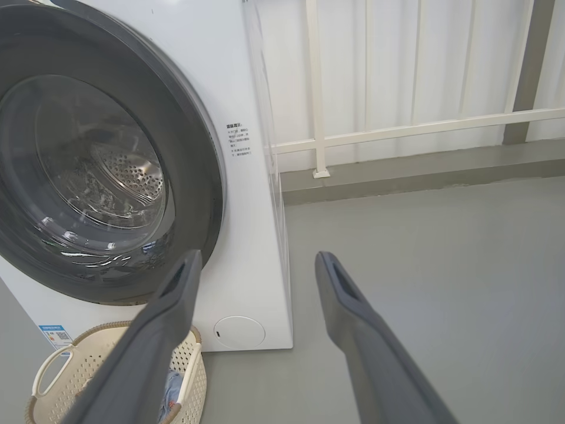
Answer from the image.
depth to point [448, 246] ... 89.0 cm
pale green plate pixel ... Pale green plate not visible
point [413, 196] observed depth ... 119.1 cm
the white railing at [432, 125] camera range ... 121.4 cm
